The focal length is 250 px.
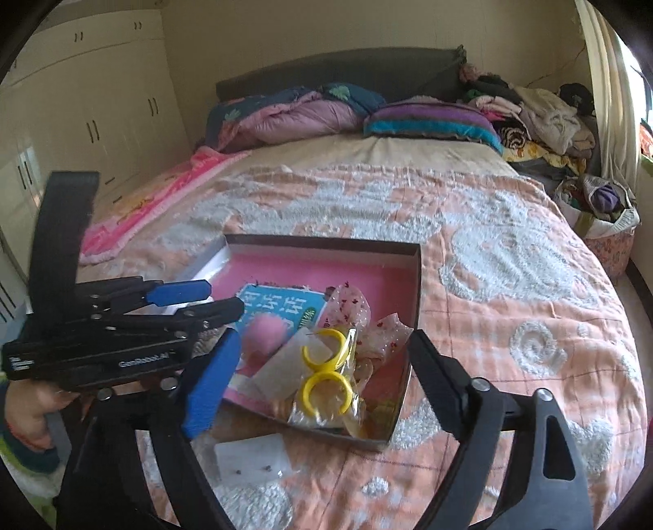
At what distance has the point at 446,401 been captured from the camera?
0.238 ft

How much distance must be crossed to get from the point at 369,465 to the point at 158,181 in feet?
5.049

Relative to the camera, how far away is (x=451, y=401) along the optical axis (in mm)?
69

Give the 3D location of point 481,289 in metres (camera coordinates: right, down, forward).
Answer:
(0.187, 0.027, 0.255)

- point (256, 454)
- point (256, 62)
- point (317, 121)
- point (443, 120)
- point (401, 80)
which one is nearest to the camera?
point (256, 454)

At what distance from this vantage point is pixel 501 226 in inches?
13.94

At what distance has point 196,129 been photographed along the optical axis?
224.1 cm

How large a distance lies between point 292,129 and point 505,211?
1085 mm

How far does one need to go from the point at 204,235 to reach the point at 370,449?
47.5 centimetres

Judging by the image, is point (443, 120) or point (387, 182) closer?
point (387, 182)

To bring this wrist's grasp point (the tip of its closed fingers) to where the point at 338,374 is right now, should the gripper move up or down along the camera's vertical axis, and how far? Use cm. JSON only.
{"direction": "down", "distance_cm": 4.0}

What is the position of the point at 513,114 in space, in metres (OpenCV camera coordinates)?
(1.072, -0.868, 0.912)

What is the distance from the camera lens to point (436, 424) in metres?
0.156

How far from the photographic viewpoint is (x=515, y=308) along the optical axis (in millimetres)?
221

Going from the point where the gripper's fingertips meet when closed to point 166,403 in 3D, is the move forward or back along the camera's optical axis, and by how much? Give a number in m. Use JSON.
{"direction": "back", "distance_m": 0.067}

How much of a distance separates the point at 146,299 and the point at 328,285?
0.672 ft

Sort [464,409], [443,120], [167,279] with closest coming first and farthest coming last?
[464,409] < [167,279] < [443,120]

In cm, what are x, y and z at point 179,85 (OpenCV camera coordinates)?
(-162.3, -203.0, 188.4)

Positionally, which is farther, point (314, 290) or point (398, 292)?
point (314, 290)

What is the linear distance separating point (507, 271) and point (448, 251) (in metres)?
0.092

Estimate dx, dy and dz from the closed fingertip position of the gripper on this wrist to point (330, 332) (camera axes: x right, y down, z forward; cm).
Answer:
(0.4, 1.7, 6.7)

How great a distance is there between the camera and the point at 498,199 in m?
0.424

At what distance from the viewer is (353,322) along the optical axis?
0.213 meters

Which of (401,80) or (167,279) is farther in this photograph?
(401,80)

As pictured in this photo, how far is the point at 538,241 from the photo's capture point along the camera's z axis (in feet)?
0.988

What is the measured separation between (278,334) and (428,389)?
158 mm

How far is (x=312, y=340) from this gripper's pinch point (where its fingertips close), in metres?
0.080
